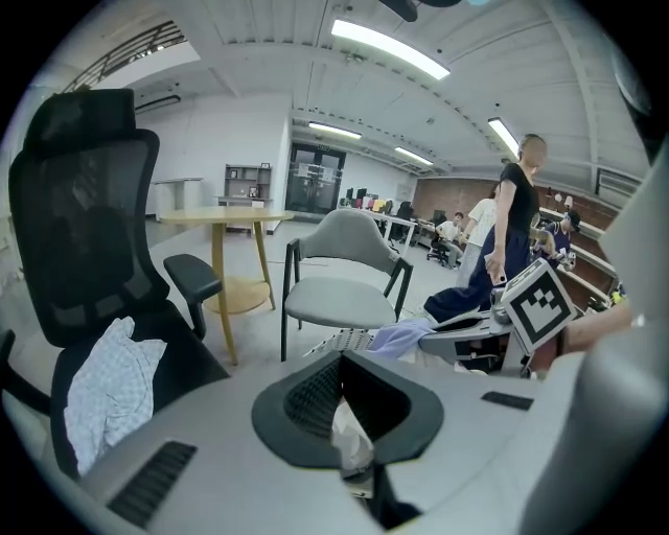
Query: What depth would a depth sensor at the camera report for the surface at column 458, row 190?
Result: 3.49 m
Query: The surface at column 350, row 161 nearer to the lens than the surface at column 281, row 226? Write 1 for yes and 0 for no.
Result: 0
Query: What depth would a depth sensor at the camera report for the surface at column 262, row 257?
Result: 0.81 m
Query: Compared with the surface at column 317, row 386, is the surface at column 345, row 272 farther from the camera? Write 1 for yes and 0 for no.
Result: 1
